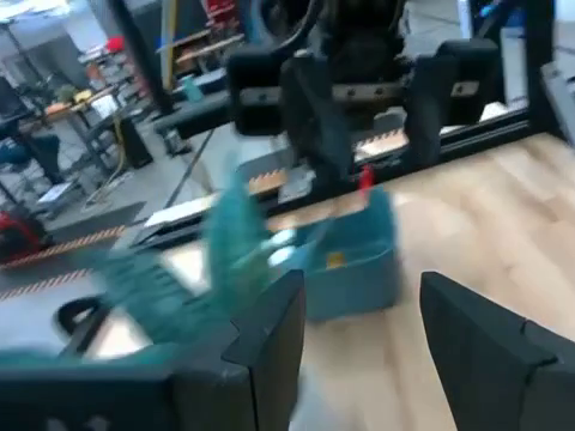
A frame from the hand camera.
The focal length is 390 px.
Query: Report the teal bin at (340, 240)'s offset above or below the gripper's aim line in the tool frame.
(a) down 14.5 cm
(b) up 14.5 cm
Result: a
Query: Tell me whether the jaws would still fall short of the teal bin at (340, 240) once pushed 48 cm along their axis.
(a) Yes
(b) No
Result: b
